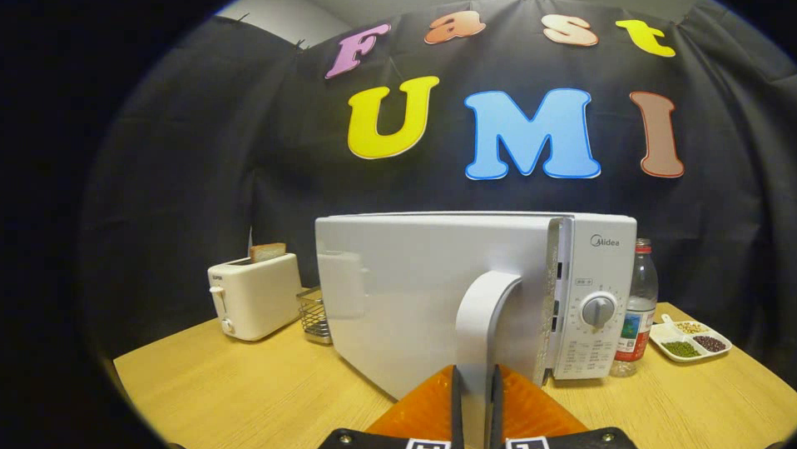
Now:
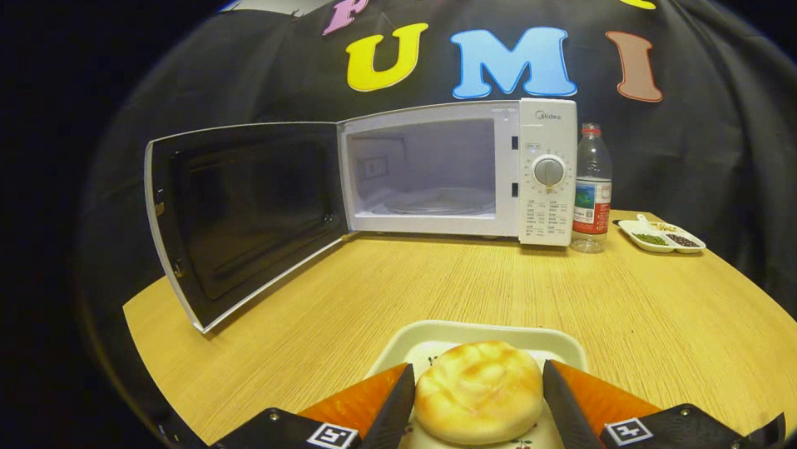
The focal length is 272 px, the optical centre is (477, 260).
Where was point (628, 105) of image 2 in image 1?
[651, 185]
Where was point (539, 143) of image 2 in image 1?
[591, 278]
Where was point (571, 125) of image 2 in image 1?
[629, 252]
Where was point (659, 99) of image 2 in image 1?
[681, 173]
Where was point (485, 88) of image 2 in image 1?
[501, 168]
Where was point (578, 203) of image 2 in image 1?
[622, 335]
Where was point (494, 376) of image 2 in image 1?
out of view
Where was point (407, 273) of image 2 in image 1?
hidden
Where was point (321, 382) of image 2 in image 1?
out of view
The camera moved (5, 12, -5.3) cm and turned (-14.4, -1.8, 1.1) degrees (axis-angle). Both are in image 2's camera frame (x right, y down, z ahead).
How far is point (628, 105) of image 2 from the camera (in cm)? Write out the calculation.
Same point in image 1: (651, 185)
Lens distortion: too large to triangulate
Depth by eye: about 53.9 cm
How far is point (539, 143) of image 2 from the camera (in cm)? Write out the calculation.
Same point in image 1: (591, 278)
Lens distortion: too large to triangulate
Depth by eye: about 31.6 cm
